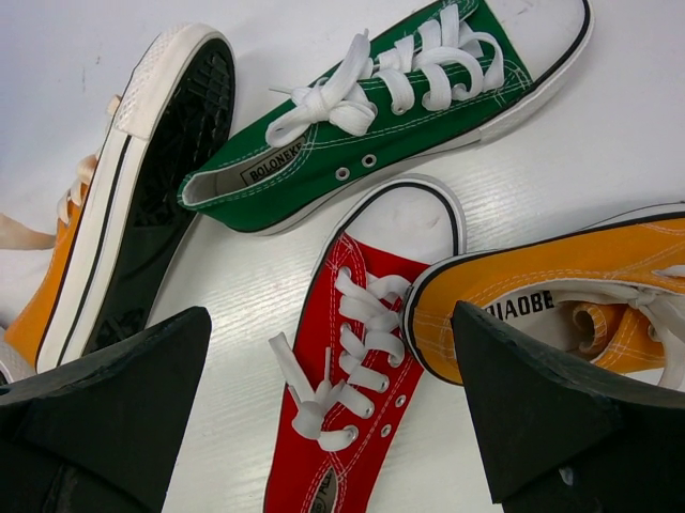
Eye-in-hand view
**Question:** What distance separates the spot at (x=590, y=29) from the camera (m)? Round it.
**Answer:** roughly 0.23 m

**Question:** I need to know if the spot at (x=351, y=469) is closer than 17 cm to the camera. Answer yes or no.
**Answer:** no

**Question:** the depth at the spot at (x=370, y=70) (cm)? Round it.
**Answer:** roughly 22 cm

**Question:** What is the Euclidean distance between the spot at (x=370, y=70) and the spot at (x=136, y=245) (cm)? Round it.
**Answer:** roughly 16 cm

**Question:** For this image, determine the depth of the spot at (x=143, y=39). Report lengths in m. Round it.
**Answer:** roughly 0.32 m

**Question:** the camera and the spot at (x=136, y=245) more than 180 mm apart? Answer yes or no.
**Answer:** yes

